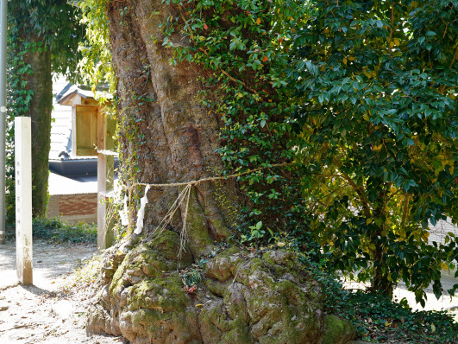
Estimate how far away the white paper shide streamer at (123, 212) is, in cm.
614.8
